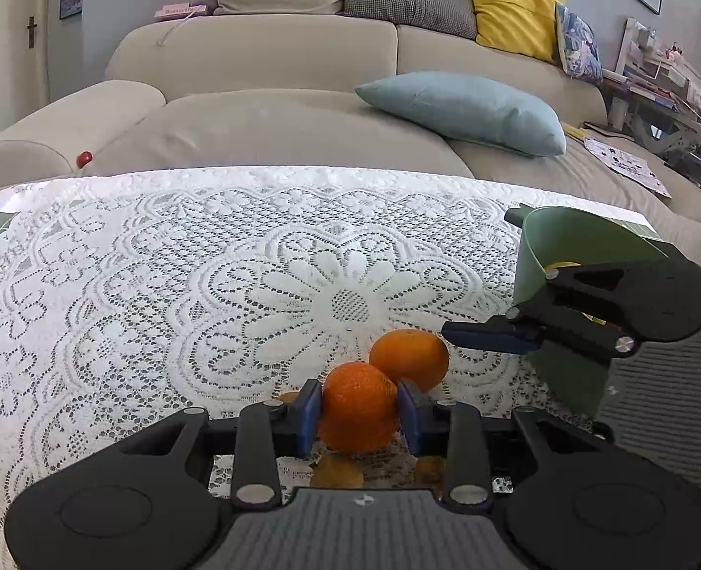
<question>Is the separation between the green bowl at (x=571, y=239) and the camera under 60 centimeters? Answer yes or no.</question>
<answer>yes</answer>
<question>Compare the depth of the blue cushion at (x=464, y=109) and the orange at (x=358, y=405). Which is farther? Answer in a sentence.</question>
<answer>As for the blue cushion at (x=464, y=109) and the orange at (x=358, y=405), the farther away is the blue cushion.</answer>
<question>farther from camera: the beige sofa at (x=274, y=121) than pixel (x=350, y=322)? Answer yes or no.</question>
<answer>yes</answer>
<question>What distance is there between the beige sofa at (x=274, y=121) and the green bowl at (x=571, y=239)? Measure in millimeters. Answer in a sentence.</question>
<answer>A straight line from the beige sofa at (x=274, y=121) to the green bowl at (x=571, y=239) would be 540 millimeters long.</answer>
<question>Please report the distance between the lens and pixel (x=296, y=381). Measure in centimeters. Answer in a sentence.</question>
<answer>In this image, the depth of pixel (x=296, y=381) is roughly 21.1 centimeters.</answer>
